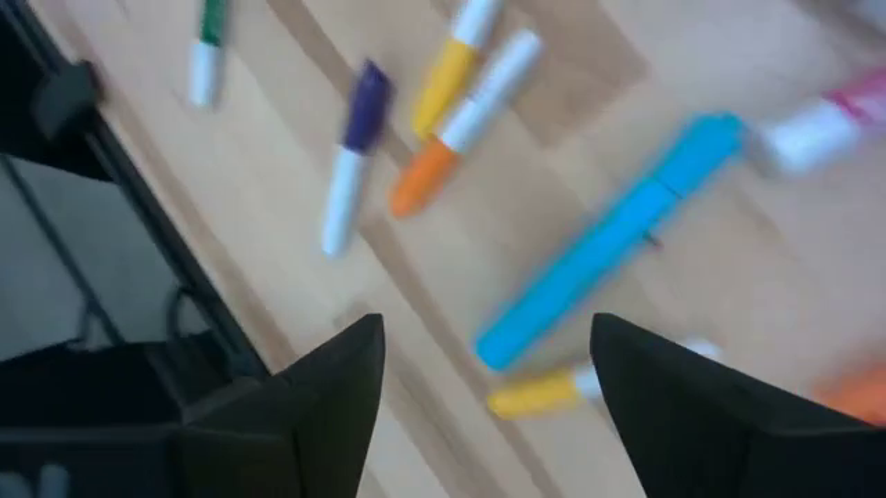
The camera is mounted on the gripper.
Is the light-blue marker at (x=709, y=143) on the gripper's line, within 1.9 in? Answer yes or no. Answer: No.
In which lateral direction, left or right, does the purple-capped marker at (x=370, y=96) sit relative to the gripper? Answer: To line up with the purple-capped marker at (x=370, y=96), the gripper must shift left.
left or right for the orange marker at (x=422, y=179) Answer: Measured against the claw, the orange marker at (x=422, y=179) lies left.
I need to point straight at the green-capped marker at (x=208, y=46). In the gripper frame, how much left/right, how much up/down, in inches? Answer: To line the gripper up with the green-capped marker at (x=208, y=46) in its own frame, it should move 4.9 in to the left and 2.9 in up.
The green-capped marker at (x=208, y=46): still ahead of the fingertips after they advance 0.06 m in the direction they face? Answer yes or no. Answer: Yes.
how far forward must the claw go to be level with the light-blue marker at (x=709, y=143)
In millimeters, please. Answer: The axial distance from the jaws to the light-blue marker at (x=709, y=143) is 45 mm.
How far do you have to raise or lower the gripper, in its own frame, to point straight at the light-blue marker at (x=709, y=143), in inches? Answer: For the arm to point straight at the light-blue marker at (x=709, y=143), its up/down shift in the gripper's frame is 1.5 in up.
